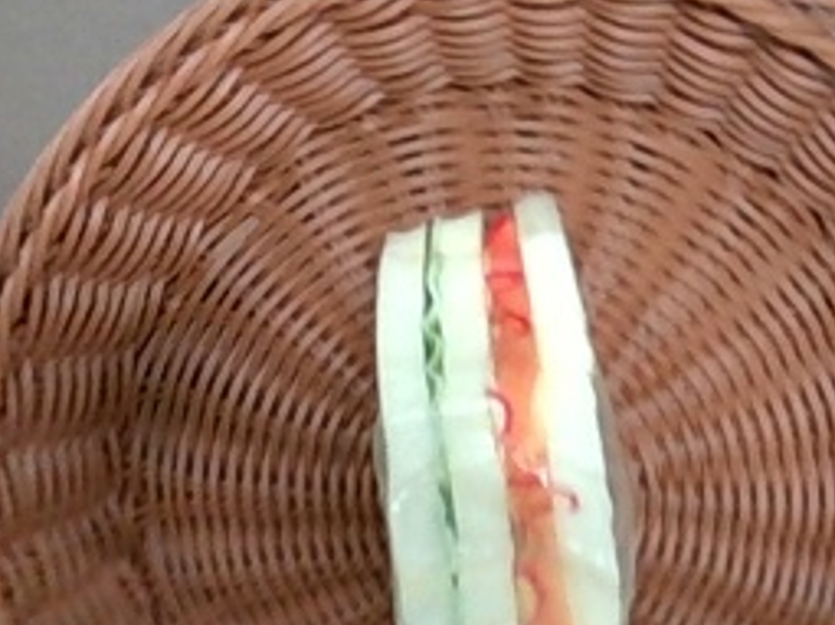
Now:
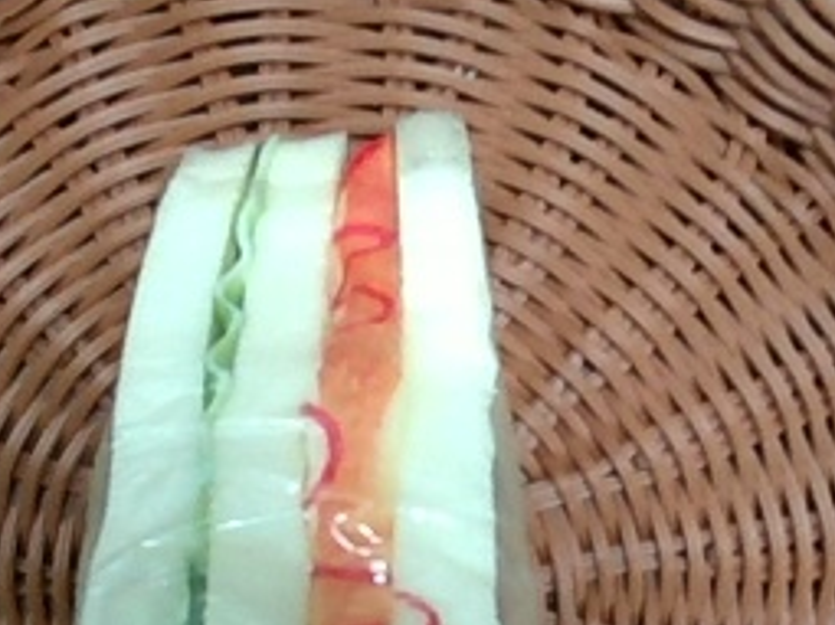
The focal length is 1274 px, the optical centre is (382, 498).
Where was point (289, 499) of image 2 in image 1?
[488, 445]
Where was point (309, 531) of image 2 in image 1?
[502, 462]
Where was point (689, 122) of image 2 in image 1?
[699, 165]
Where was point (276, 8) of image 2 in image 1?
[428, 131]
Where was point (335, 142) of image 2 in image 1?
[476, 217]
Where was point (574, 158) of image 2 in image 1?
[627, 201]
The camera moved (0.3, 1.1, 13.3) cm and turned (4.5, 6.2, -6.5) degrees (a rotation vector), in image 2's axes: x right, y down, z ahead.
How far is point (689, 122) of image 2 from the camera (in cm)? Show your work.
Same point in image 1: (699, 165)
Lens distortion: small
Corrected for the turn = (699, 165) rotated by (-4.5, -6.2, 6.5) degrees = (581, 305)
Disparity in y = 305 - 122 = 183 px
Pixels from centre = 305 - 498 = -193 px
Depth = (focal length * move down - pixels from centre * move ahead) / disparity = (1274 * 1.1 - (-193) * 13.3) / 183 = (1401.4 - (-2566.9)) / 183 = 3968.3 / 183 = 21.7 cm
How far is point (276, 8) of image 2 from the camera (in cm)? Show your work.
Same point in image 1: (428, 131)
Lens distortion: small
Corrected for the turn = (428, 131) rotated by (-4.5, -6.2, 6.5) degrees = (326, 237)
Disparity in y = 237 - 8 = 229 px
Pixels from centre = 237 - 498 = -261 px
Depth = (focal length * move down - pixels from centre * move ahead) / disparity = (1274 * 1.1 - (-261) * 13.3) / 229 = (1401.4 - (-3471.3)) / 229 = 4872.7 / 229 = 21.3 cm
